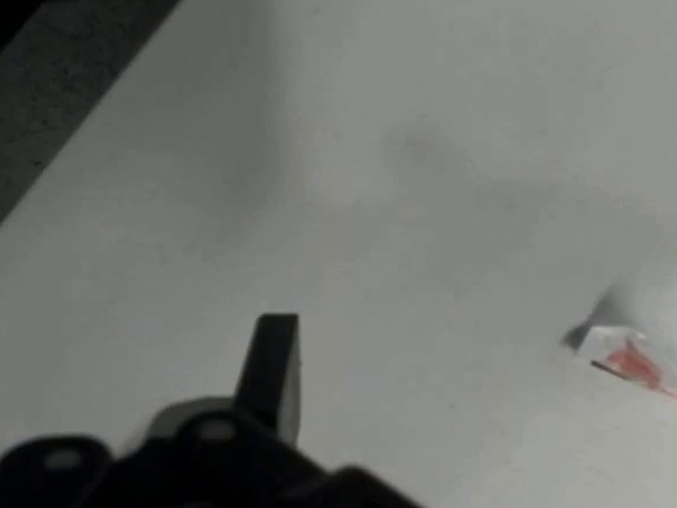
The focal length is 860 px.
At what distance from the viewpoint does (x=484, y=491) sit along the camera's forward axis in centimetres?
20.3

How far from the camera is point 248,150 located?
0.20 m

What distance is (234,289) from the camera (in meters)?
0.20

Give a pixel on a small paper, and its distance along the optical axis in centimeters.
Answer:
(634, 364), 19.4 centimeters

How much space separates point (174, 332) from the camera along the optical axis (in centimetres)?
20.5

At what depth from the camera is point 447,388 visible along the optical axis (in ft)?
0.66

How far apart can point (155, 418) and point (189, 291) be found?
0.03 m

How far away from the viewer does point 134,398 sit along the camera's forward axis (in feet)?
0.69

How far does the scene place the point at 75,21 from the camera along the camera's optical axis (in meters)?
1.06

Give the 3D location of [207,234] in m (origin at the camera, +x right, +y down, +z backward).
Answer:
(-0.031, -0.005, -0.201)

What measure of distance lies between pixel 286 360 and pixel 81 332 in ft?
0.28

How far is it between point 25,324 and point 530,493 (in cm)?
12.8

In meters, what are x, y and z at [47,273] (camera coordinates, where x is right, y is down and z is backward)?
(-0.069, 0.005, -0.207)

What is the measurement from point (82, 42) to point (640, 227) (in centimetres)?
98.4

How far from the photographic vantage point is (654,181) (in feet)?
0.62
